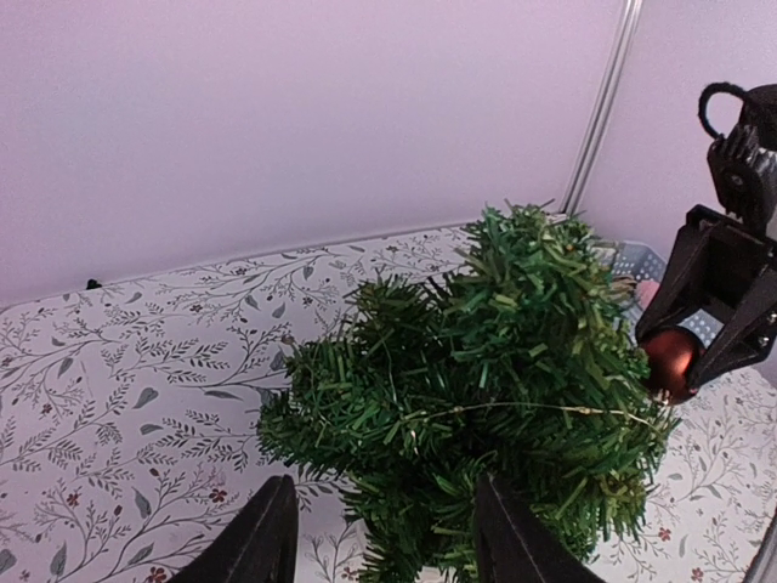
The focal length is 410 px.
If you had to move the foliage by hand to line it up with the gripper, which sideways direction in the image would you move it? Left.
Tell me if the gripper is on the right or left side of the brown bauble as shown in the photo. Left.
